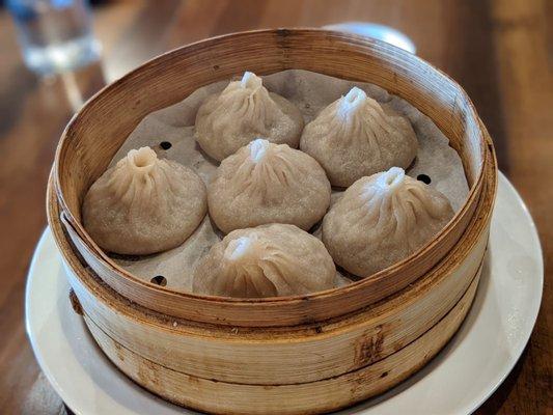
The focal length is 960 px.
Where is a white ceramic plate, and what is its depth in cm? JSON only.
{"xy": [416, 394], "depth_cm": 40.6}
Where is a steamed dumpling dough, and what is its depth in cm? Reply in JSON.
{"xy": [266, 264], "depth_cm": 40.0}
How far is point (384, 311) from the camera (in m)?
0.37
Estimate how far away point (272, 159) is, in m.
0.45
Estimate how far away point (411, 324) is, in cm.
38.8
